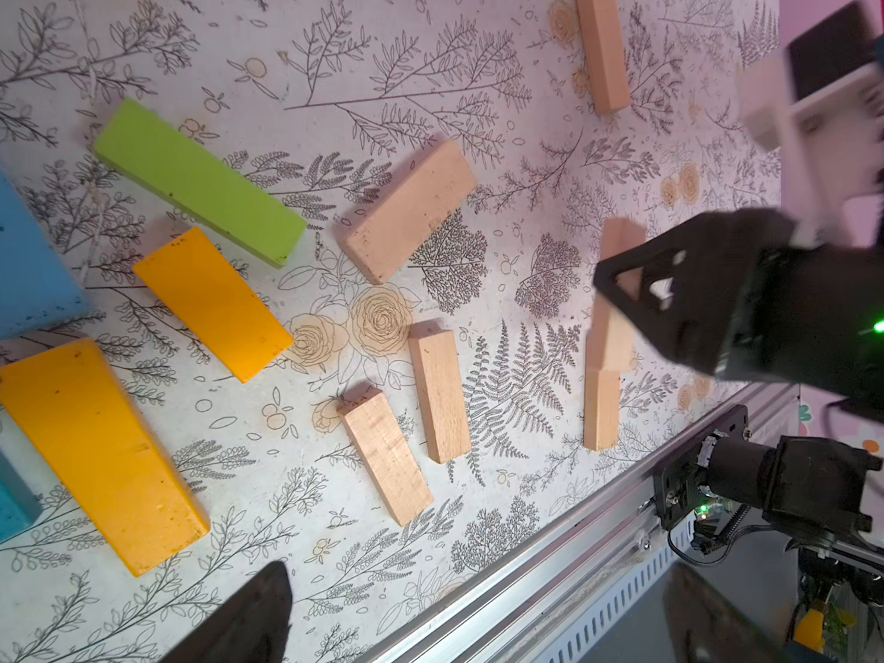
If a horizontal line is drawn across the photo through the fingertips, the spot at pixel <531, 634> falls below it.
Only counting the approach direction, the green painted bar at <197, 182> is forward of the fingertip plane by 0.12 m.
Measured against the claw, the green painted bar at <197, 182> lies left.
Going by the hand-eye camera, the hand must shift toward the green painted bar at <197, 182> up.
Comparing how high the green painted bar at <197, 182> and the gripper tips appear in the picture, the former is higher.
